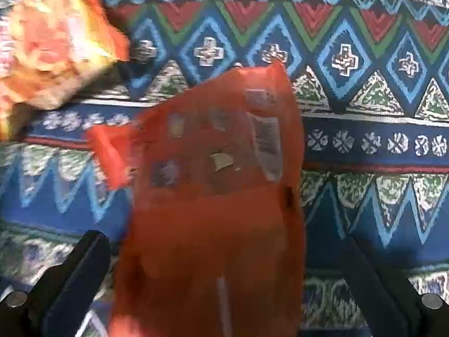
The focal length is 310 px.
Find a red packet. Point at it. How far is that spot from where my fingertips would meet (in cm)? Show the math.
Where the fingertips would meet: pixel (227, 238), depth ≈ 12.9 cm
Red packet: pixel (213, 229), depth ≈ 11.3 cm
Forward = object depth - fingertip depth = 11.3 - 12.9 = -1.6 cm
Right of the fingertips ≈ -0.5 cm
Down from the fingertips ≈ -0.8 cm
Total distance = √(forward² + right² + down²) = √((-1.6)² + (-0.5)² + (-0.8)²) = 1.9 cm
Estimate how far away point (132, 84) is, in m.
0.159
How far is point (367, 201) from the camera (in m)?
0.138
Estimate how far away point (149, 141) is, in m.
0.120
